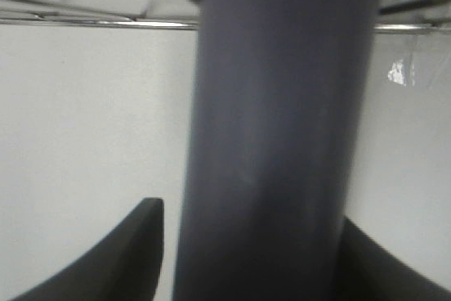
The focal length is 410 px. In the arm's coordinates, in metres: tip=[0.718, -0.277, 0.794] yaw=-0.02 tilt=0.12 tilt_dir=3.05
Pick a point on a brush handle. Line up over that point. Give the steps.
Brush handle: pixel (280, 142)
Where the gripper would land: (232, 226)
Offset right in the picture ≈ 0.012 m
Offset up in the picture ≈ 0.034 m
Picture right, in the arm's axes = (cos(yaw), sin(yaw)) = (cos(-0.02), sin(-0.02)) = (1.000, -0.020)
Picture up, in the arm's axes = (-sin(yaw), cos(yaw)) = (0.020, 1.000)
Move = offset right × picture right + offset up × picture up = 0.012 × (1.000, -0.020) + 0.034 × (0.020, 1.000) = (0.013, 0.034) m
Target = tip + move = (0.718, -0.277) + (0.013, 0.034) = (0.731, -0.243) m
Length of the move = √(0.013² + 0.034²) = 0.036 m
Lined up to begin with (within 0.02 m)? 0.036 ≥ 0.02, so no
